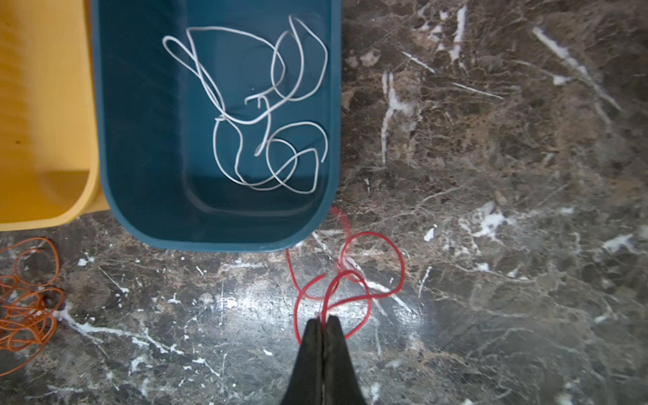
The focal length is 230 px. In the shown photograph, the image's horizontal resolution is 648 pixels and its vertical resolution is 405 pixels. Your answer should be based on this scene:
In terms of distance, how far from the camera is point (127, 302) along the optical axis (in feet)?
0.768

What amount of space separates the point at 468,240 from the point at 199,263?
24.4 centimetres

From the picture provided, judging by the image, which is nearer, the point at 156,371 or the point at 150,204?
the point at 150,204

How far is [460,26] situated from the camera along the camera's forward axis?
179 mm

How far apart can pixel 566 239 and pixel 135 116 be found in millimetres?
340

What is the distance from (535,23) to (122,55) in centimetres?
30.5

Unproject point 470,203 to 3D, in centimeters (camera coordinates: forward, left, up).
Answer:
(18.4, -11.9, -0.2)

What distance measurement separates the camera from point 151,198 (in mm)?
176

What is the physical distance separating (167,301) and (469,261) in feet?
0.933

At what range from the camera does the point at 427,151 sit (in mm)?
186

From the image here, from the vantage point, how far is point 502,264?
0.183m

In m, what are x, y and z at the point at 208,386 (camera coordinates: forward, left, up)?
(0.226, 0.116, -0.174)

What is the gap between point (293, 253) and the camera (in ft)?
0.678

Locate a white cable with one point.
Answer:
(254,97)

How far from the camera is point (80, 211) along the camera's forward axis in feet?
0.517

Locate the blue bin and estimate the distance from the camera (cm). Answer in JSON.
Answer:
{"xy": [140, 176], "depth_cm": 17.2}

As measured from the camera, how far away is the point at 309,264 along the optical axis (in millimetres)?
205

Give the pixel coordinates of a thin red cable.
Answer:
(400, 266)

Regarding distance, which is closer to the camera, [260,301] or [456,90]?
[456,90]
